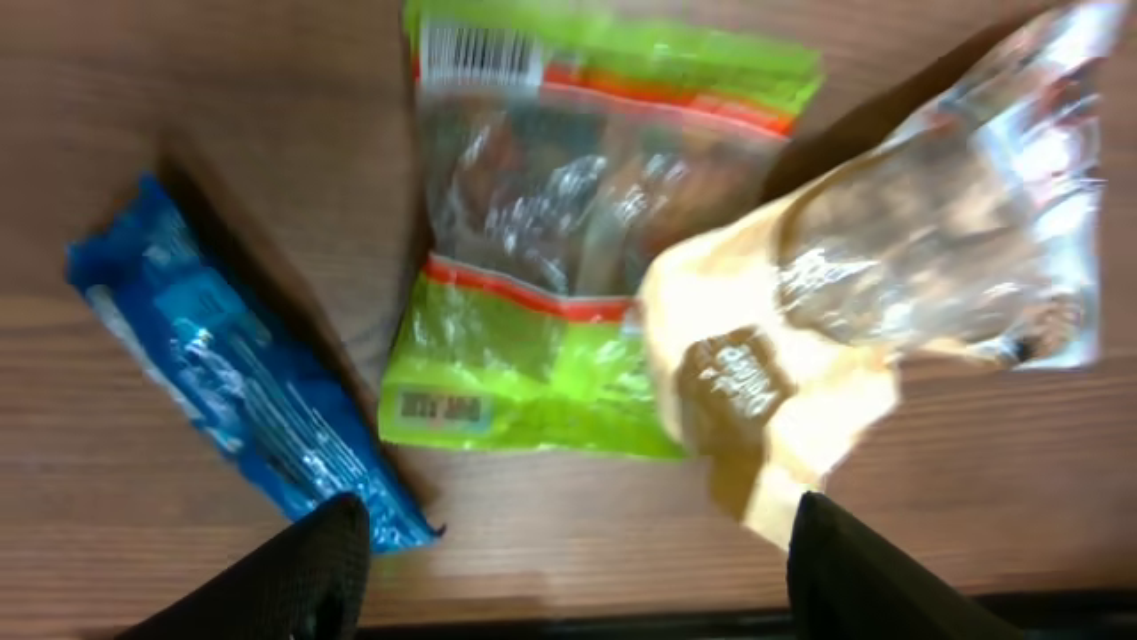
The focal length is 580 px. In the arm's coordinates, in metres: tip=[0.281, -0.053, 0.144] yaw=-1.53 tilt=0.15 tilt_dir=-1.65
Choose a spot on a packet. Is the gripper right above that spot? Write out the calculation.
Packet: pixel (246, 381)
Spot straight below the gripper: (521, 277)
Gap right in the picture ≈ -0.099 m
Gap up in the picture ≈ -0.038 m
Picture right, in the arm's axes = (cos(yaw), sin(yaw)) = (cos(-1.53), sin(-1.53)) = (0.041, -0.999)
Picture up, in the arm's axes = (-sin(yaw), cos(yaw)) = (0.999, 0.041)
Move = gap right × picture right + gap up × picture up = -0.099 × (0.041, -0.999) + (-0.038) × (0.999, 0.041) = (-0.042, 0.097) m
New position = tip + move = (0.281, -0.053) + (-0.042, 0.097) = (0.239, 0.044) m
Length of the move = √((-0.042)² + 0.097²) = 0.106 m
Lined up (within 0.02 m)? 0.106 ≥ 0.02, so no
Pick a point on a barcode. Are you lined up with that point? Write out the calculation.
Barcode: pixel (468, 54)
Spot straight below the gripper: (521, 277)
Gap right in the picture ≈ -0.013 m
Gap up in the picture ≈ 0.067 m
Picture right, in the arm's axes = (cos(yaw), sin(yaw)) = (cos(-1.53), sin(-1.53)) = (0.041, -0.999)
Picture up, in the arm's axes = (-sin(yaw), cos(yaw)) = (0.999, 0.041)
Move = gap right × picture right + gap up × picture up = -0.013 × (0.041, -0.999) + 0.067 × (0.999, 0.041) = (0.066, 0.016) m
New position = tip + move = (0.281, -0.053) + (0.066, 0.016) = (0.347, -0.037) m
Length of the move = √(0.066² + 0.016²) = 0.068 m
Lined up (within 0.02 m)? 0.068 ≥ 0.02, so no
